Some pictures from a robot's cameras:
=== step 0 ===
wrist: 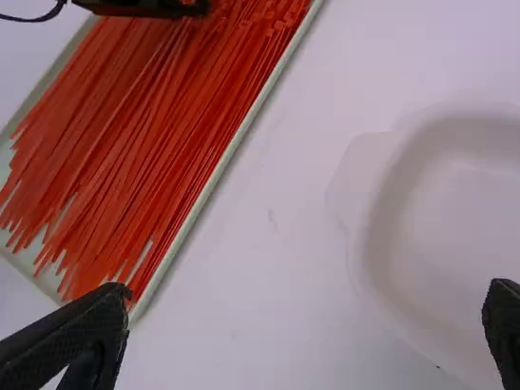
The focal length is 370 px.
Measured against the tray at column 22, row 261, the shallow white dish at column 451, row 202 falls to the right in the image.
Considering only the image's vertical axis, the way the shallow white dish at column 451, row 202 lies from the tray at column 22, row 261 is up.
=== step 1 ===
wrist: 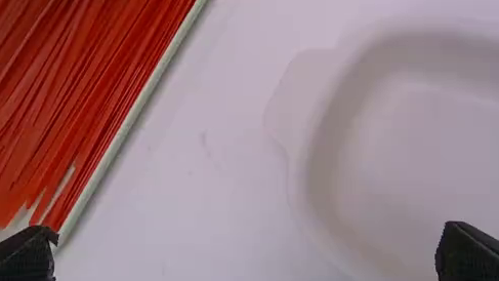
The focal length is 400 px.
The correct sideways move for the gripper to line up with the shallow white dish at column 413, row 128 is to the right.
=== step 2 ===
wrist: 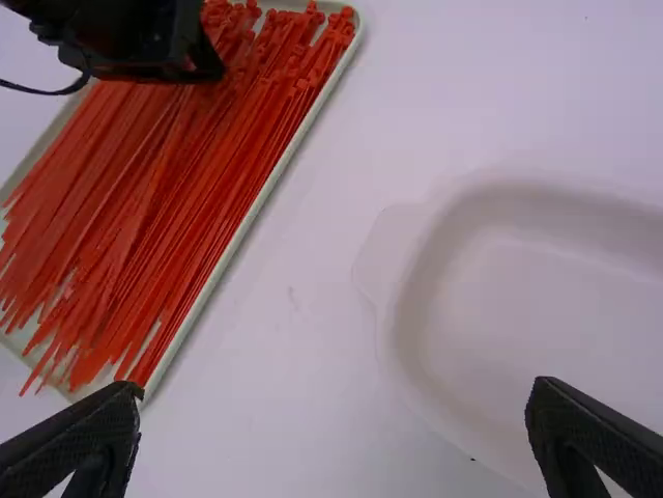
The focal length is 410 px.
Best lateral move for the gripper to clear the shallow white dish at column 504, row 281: left.
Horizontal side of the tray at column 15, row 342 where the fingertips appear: right
